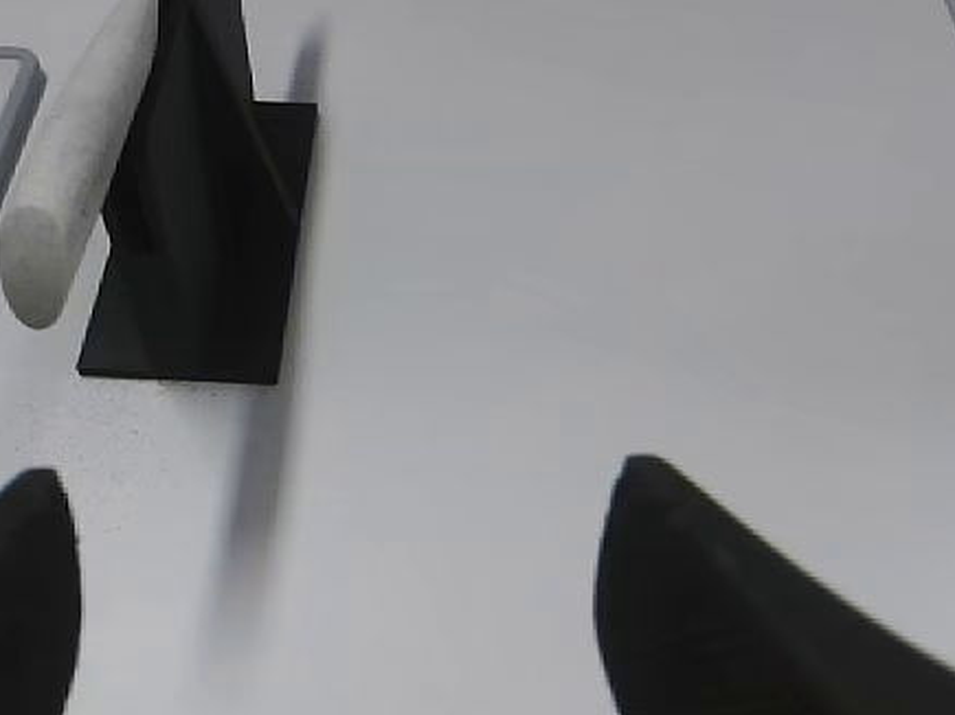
Input: What side-to-side motion aligns the claw with the black stand located at (196, 213), in centimetres?
Output: 4.8 cm to the left
Input: What is the forward (approach-axis) distance from the jaw tips to the black stand located at (196, 213), in centimetres?
Output: 27.5 cm
